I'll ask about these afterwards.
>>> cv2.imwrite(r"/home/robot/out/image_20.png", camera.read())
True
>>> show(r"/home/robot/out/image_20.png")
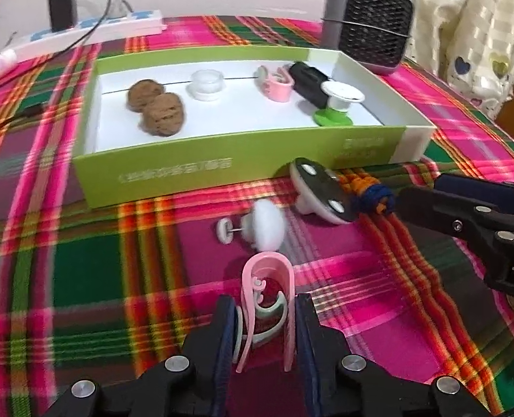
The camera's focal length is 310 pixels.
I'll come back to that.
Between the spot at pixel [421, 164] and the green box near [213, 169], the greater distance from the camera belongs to the spot at pixel [421, 164].
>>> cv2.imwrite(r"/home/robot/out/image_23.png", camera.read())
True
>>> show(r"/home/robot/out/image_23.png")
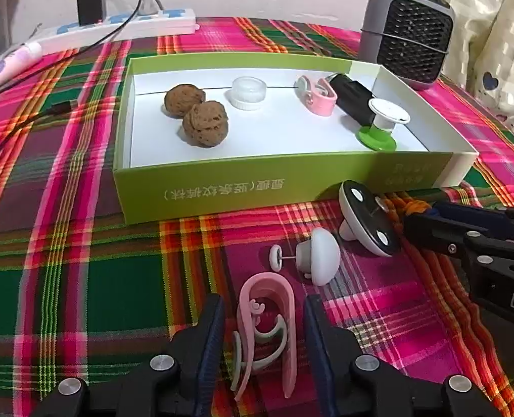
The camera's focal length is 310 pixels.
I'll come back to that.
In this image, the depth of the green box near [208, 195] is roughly 14.8cm.
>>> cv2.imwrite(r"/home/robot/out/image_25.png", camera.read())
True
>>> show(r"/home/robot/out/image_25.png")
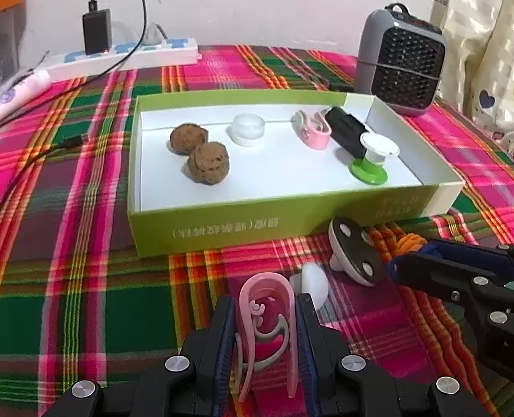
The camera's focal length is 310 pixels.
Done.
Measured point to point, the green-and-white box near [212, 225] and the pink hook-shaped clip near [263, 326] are 6.5cm apart.
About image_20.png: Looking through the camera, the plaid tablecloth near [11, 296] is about 11.3cm away.
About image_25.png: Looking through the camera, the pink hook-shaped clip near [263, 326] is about 11.7cm away.
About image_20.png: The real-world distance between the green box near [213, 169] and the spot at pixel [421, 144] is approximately 16.0cm.
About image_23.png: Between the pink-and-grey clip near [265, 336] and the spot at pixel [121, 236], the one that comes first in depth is the pink-and-grey clip near [265, 336].
